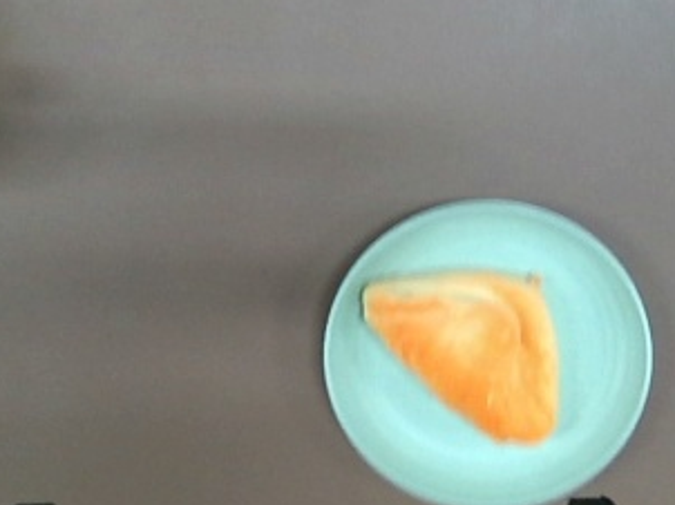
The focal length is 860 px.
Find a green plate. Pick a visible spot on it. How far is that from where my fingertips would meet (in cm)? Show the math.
Where the fingertips would meet: at (322, 494), depth: about 15.5 cm
Green plate: at (407, 436), depth: about 55.3 cm
Forward = object depth - fingertip depth = 55.3 - 15.5 = 39.8 cm
Right of the fingertips: about 3.0 cm
Down from the fingertips: about 10.0 cm
Total distance = sqrt(forward^2 + right^2 + down^2) = sqrt(39.8^2 + 3.0^2 + 10.0^2) = 41.1 cm
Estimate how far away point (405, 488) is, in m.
0.551
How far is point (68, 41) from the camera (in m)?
0.533
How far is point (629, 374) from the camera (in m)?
0.529
